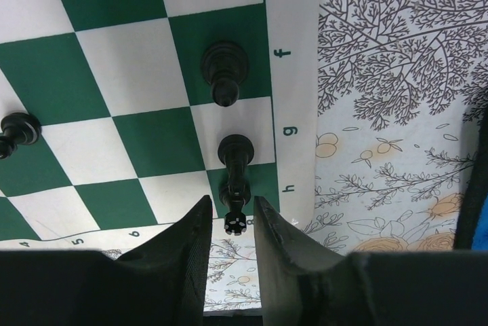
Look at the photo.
lateral correction for the black pawn located at [19, 123]:
3.7 inches to the left
the board located at [87, 64] distance along gripper axis:
1.1 inches
the board located at [87, 64] left/right from fingers:
2.4 inches to the left
TCP approach distance the black chessman located at [235, 147]:
0.6 inches
forward gap from the fingertips along the tool axis to the black pawn located at [19, 123]:
0.6 inches
